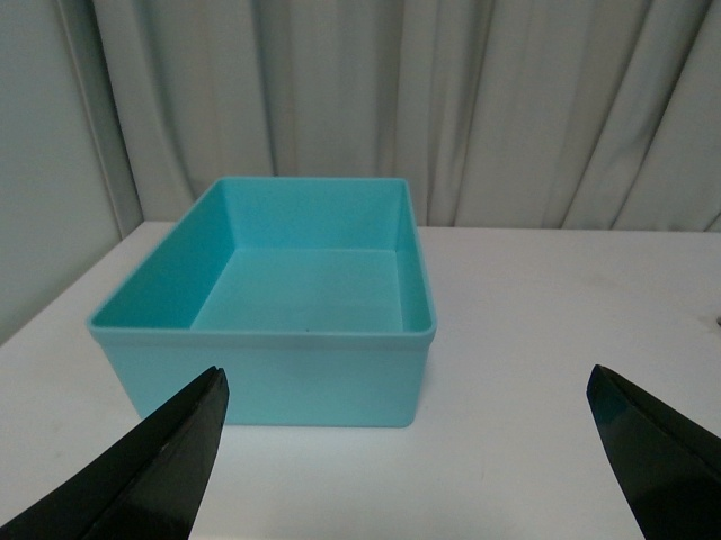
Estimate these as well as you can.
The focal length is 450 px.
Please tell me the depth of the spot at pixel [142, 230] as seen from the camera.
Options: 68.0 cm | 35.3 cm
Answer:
68.0 cm
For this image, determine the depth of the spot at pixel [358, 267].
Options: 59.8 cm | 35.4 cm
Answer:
59.8 cm
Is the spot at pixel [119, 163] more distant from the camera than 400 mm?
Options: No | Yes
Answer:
Yes
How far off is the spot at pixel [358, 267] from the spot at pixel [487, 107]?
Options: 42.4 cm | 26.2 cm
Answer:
26.2 cm
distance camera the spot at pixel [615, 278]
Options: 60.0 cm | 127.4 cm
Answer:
60.0 cm
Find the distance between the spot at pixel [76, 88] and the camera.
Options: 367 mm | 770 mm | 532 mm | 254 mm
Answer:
532 mm
